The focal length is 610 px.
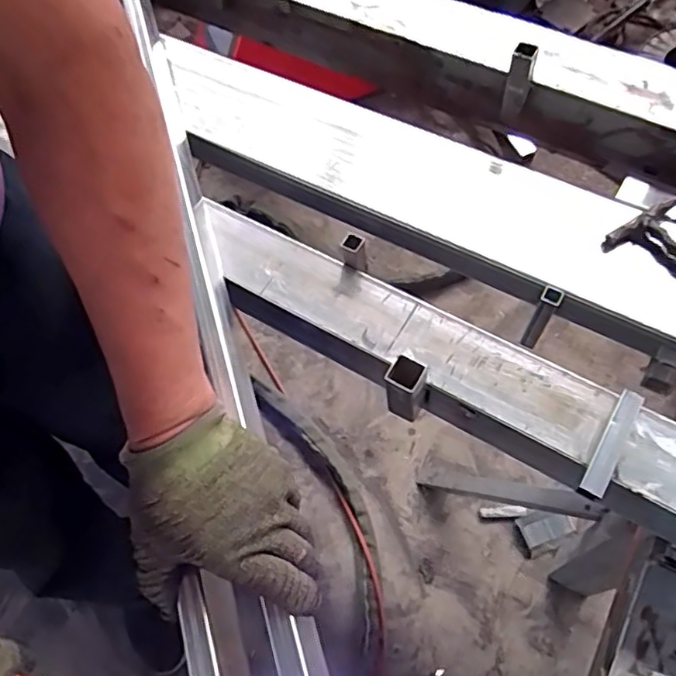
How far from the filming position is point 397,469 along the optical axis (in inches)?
50.57

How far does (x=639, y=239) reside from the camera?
0.67m

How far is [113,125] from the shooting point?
329 mm

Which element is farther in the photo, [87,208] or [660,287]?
[660,287]

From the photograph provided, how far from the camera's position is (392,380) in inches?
21.65

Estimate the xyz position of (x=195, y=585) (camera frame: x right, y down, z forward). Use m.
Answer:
(-0.104, 0.181, 0.442)

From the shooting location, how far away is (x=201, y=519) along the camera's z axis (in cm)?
39.9

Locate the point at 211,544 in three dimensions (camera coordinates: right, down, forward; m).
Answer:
(-0.083, 0.136, 0.397)

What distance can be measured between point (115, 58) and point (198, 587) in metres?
0.35

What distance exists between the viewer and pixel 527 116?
78.6 centimetres

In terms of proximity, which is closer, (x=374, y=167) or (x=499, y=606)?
(x=374, y=167)

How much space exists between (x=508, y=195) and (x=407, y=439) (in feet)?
2.28

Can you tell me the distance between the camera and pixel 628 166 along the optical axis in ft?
2.50

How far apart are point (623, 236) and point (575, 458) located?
276 mm

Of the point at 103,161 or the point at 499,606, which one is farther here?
the point at 499,606

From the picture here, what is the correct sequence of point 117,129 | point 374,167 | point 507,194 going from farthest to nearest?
point 374,167, point 507,194, point 117,129

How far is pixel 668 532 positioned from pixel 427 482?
2.343 feet

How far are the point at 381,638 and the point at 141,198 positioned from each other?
1.04 meters

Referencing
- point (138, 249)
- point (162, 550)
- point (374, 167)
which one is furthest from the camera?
point (374, 167)

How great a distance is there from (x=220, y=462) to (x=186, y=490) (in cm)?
2.9

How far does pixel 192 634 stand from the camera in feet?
1.39

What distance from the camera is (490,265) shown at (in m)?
0.68

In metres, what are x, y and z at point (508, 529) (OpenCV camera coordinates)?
(0.341, 0.385, 1.214)
